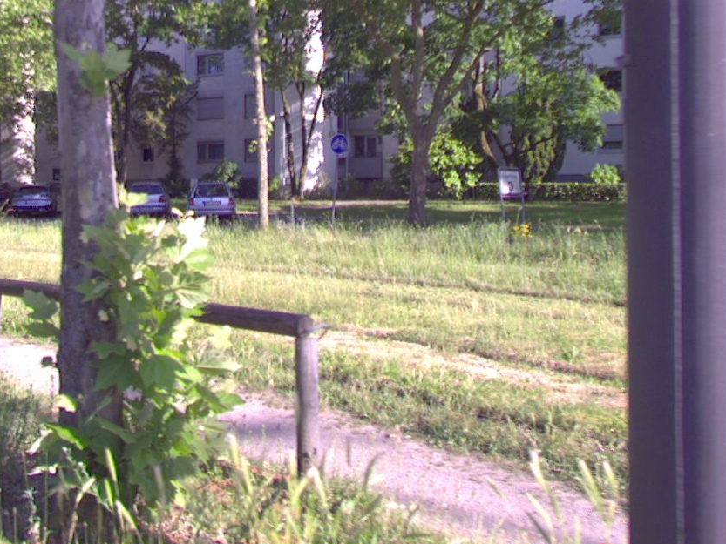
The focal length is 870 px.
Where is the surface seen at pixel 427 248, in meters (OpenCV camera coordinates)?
(1.08, -0.42, 15.68)

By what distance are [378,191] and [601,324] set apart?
4040 centimetres

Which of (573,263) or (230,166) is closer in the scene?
(573,263)

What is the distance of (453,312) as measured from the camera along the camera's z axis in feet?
29.7

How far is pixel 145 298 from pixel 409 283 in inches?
146

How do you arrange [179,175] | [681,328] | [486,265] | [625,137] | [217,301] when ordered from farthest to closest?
[179,175] → [625,137] → [486,265] → [217,301] → [681,328]

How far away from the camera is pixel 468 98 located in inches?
1851

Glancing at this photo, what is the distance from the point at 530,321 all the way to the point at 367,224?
1953 centimetres

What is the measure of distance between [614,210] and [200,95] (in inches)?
1211

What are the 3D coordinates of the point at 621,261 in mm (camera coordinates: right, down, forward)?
(3147, -159, 11519)

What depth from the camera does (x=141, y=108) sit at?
166ft

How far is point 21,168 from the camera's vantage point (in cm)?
5734

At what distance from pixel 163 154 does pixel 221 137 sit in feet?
13.7

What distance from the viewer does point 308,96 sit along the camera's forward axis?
47.2 meters

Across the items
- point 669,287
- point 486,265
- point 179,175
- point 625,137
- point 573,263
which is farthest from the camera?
point 179,175

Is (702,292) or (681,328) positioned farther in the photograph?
(702,292)

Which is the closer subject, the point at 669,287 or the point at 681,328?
the point at 681,328

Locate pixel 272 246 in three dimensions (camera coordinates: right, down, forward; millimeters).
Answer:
(-1512, -396, 14305)

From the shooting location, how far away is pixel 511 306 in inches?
369

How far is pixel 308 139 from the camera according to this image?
4734 centimetres

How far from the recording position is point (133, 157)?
189 ft

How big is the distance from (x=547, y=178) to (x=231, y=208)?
19.0m

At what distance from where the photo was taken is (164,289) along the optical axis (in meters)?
10.4
